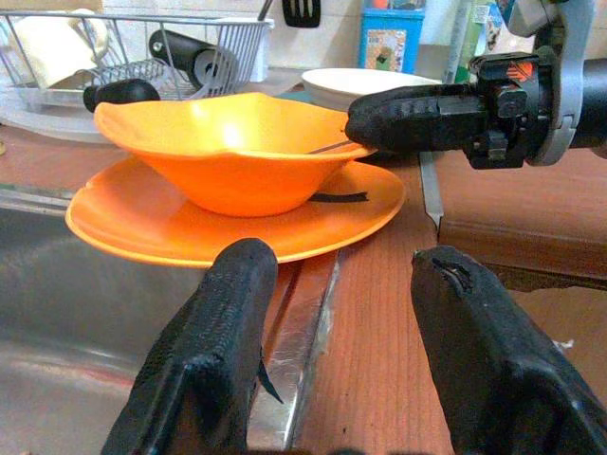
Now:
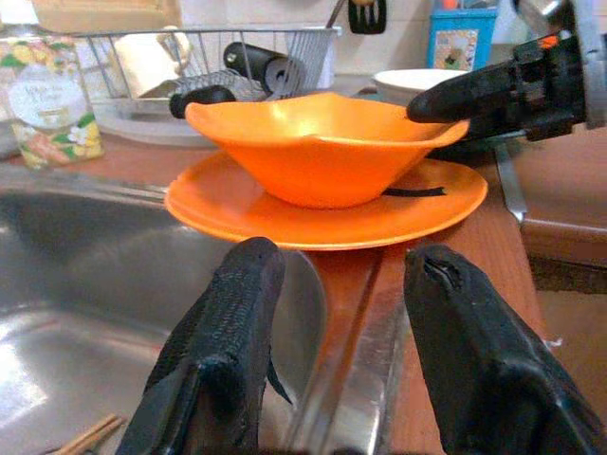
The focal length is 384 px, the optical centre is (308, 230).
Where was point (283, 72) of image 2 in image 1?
[211, 66]
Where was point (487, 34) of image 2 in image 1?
[415, 35]
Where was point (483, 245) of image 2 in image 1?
[401, 252]
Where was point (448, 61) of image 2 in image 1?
[379, 59]
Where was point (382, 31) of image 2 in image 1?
[317, 25]
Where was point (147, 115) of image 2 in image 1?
[59, 107]
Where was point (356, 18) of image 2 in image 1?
[290, 10]
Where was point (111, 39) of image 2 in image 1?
[10, 20]
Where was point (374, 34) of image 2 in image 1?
[308, 28]
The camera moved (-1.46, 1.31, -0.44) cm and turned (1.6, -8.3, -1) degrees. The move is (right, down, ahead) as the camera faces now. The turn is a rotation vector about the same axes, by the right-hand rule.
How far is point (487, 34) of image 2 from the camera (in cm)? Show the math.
Match in image 1: (415, 35)
Lens distortion: small
Without the rotation = (415, 35) rotated by (-1.6, 8.3, 1) degrees = (479, 41)
Disparity in x = 479 - 487 = -8 px, too small to triangulate
Depth: about 58.9 cm
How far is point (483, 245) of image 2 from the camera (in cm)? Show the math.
Match in image 1: (401, 252)
Lens distortion: small
Without the rotation = (401, 252) rotated by (-1.6, 8.3, 1) degrees = (462, 266)
Disparity in x = 462 - 483 = -21 px
Pixels from centre = 462 - 308 = 154 px
Depth = (focal length * move right - pixels from centre * move ahead) / disparity = (384 * (-1.46) - 154 * (-0.44)) / (-21) = (-560.64 - (-67.76)) / (-21) = -492.88 / (-21) = 23.5 cm
